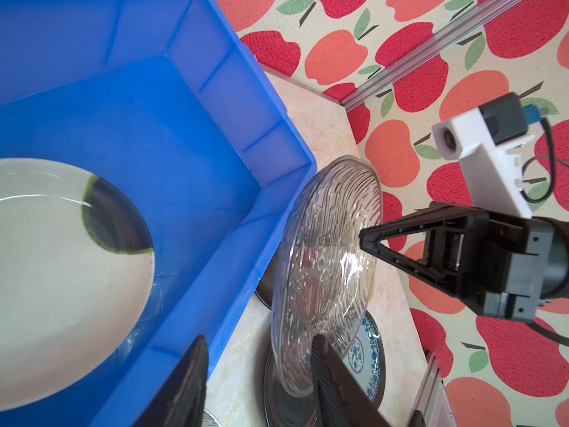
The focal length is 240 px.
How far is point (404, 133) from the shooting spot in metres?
0.716

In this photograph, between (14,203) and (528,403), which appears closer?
(14,203)

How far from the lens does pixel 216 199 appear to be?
0.984 ft

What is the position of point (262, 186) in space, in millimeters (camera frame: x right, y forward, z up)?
(-36, 367, 39)

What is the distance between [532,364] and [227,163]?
79.3cm

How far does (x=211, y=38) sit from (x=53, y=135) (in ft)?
0.618

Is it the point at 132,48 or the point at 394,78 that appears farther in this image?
the point at 394,78

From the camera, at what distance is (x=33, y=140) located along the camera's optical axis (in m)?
0.177

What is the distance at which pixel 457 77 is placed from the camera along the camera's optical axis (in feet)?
2.074

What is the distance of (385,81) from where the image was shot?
71.5cm

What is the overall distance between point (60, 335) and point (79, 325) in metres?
0.011

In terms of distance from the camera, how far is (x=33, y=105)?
18.2cm

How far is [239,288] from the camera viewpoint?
0.188 m

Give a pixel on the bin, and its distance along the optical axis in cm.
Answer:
(242, 110), 30.6 cm

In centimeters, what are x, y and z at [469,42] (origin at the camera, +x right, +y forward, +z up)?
(44.0, 61.3, 38.4)

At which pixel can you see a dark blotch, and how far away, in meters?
(112, 219), 0.197 meters

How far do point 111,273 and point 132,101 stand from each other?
0.175 m

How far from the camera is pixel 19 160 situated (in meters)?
0.154

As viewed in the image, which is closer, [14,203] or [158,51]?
[14,203]
